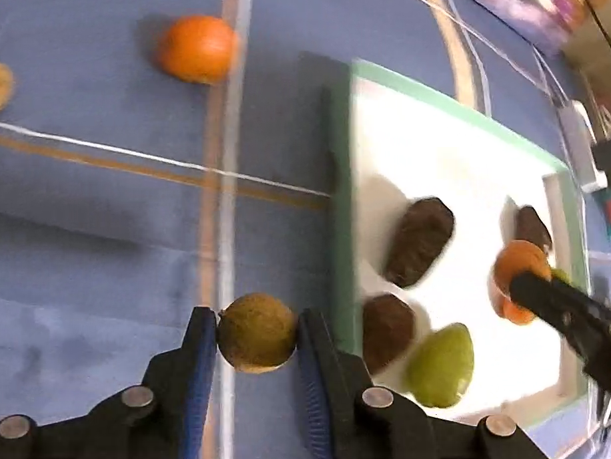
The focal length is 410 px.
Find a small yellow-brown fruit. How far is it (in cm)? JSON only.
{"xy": [257, 327], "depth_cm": 11.1}
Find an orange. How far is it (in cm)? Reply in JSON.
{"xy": [198, 49], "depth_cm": 18.3}
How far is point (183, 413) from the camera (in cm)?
7.2
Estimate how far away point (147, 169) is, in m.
0.187
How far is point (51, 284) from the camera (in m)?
0.156
